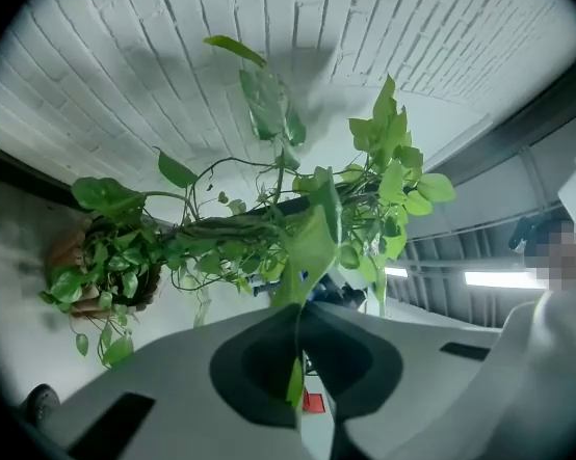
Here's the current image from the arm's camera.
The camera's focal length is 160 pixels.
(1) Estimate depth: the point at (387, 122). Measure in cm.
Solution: Roughly 31.5 centimeters from the viewpoint.
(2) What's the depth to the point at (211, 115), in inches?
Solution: 16.7 inches, roughly.
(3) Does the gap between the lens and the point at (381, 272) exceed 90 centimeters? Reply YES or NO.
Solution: NO.
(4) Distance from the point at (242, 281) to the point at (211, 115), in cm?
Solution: Somewhere around 60.1 centimeters.
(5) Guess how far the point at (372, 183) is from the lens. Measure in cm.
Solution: Its depth is about 52.6 centimeters.
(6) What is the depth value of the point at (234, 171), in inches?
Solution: That's 31.1 inches.
